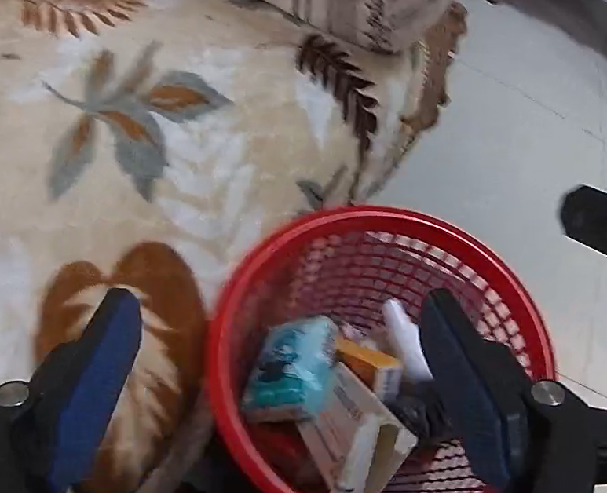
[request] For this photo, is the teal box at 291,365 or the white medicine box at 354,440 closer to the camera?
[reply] white medicine box
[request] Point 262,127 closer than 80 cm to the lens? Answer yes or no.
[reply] yes
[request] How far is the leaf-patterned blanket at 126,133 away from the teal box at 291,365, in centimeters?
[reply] 19.4
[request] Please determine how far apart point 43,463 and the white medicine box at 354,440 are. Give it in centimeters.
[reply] 16.6
